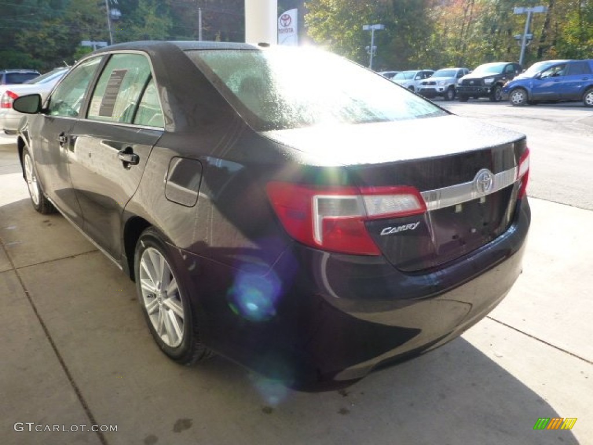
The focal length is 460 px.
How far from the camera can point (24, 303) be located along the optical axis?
2986mm

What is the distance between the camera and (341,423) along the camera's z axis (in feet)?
6.66

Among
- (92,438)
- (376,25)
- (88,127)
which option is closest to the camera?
(92,438)

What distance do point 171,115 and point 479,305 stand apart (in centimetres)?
162

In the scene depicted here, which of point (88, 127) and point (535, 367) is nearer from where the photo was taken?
point (535, 367)

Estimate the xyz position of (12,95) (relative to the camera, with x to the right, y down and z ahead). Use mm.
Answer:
(-5737, -2567, 9336)

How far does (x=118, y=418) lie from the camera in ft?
6.72

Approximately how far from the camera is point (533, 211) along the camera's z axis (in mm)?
4766

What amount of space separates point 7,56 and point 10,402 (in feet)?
150

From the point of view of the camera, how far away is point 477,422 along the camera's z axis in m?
2.04

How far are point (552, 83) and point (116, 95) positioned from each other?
60.6 feet

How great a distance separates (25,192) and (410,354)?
5448 millimetres

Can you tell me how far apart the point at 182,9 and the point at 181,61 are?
6265 centimetres

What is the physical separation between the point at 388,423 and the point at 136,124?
192cm

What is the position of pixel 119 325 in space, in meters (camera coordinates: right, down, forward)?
(-1.05, 0.62, 2.75)

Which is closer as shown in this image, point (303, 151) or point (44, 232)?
point (303, 151)

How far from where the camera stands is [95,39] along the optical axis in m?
45.6

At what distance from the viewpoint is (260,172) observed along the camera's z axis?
5.46ft

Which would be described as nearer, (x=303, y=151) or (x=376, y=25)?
(x=303, y=151)

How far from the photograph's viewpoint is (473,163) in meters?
1.82

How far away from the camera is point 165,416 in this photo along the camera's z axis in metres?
2.06

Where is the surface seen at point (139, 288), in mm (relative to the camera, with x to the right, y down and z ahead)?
(-876, 366, 2574)

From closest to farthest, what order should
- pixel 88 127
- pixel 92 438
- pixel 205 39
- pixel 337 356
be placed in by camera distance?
pixel 337 356
pixel 92 438
pixel 88 127
pixel 205 39
